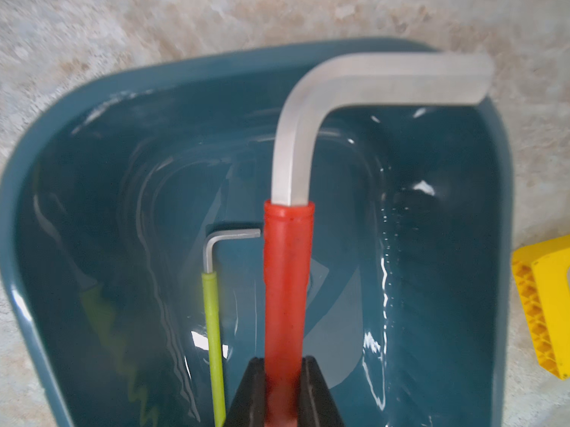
Q: So how far away from us is the thin green key seen at (213, 317) in this picture?
A) 14.7 centimetres
B) 21.7 centimetres
A: A)
Q: Can you tell how far the point at (8, 4) is from the camera?
A) 7.1 centimetres
B) 11.7 centimetres
A: B)
Q: The point at (6, 75) from the thin green key seen at (213, 317), distance?
A) 6.6 centimetres
B) 15.2 centimetres
C) 10.0 centimetres
A: B)
Q: For this image, determine the depth of the point at (259, 319).
A) 45.5 centimetres
B) 26.6 centimetres
C) 15.5 centimetres
D) 77.9 centimetres
A: C)
Q: What's the depth of the point at (305, 217) in this frame?
A) 6.6 centimetres
B) 3.9 centimetres
A: A)
Q: If I'm looking through this camera, how far away is the point at (45, 373)?
A) 8.4 centimetres
B) 5.6 centimetres
A: A)
